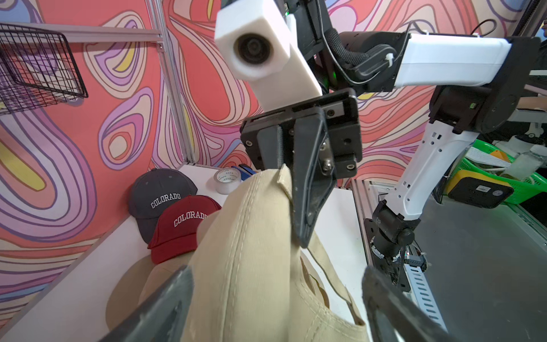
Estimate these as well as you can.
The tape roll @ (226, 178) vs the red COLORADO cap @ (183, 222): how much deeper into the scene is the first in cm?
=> Depth difference is 23.3 cm.
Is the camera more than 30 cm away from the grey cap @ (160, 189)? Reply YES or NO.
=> YES
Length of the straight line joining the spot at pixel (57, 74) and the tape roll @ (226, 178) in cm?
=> Close to 47.4 cm.
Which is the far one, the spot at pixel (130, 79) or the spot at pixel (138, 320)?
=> The spot at pixel (130, 79) is further away.
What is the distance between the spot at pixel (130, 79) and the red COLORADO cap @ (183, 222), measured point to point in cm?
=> That's roughly 46.1 cm.
